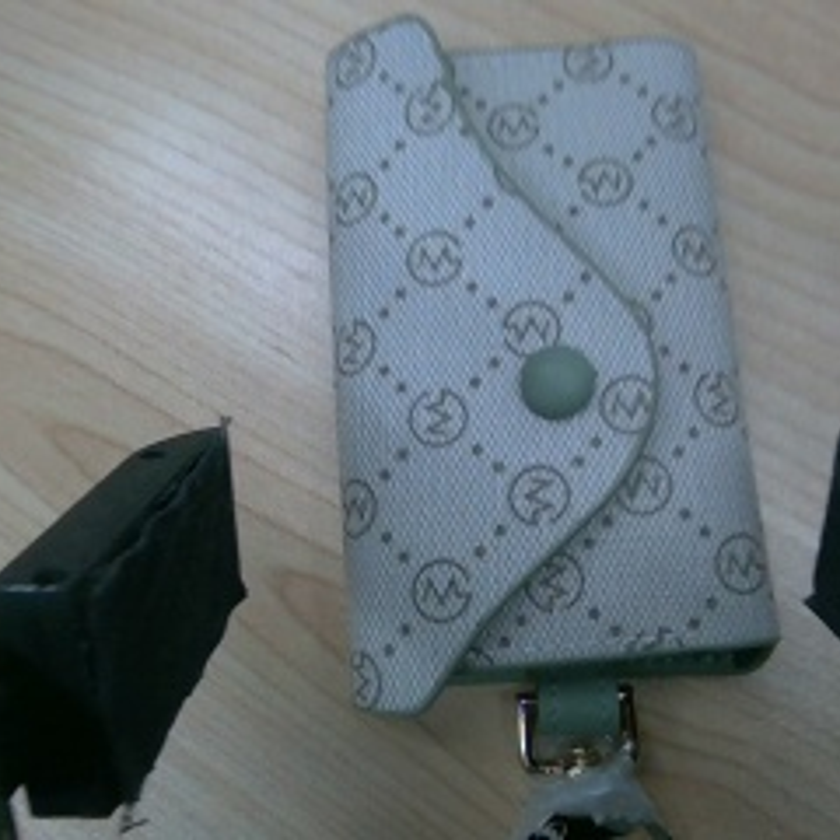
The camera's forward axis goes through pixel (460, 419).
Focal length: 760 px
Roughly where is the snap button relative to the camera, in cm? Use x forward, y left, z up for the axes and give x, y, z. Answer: (10.9, -1.4, 0.6)
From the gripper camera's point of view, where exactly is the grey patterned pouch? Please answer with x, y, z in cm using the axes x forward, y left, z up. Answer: (10.5, -1.2, -1.3)
